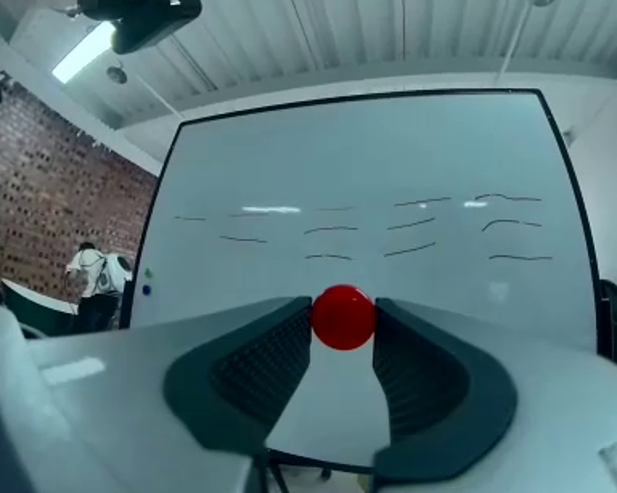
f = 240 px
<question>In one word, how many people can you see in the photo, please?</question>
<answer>One</answer>
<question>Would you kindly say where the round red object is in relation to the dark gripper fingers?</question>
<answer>The round red object is between the tips of the two dark gripper fingers.</answer>
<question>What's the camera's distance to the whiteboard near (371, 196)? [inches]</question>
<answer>Depth: 21.1 inches.</answer>
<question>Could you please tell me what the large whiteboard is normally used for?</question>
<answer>Writing and drawing with markers</answer>
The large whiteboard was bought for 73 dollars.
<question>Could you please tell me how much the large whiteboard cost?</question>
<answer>The large whiteboard cost 73 dollars.</answer>
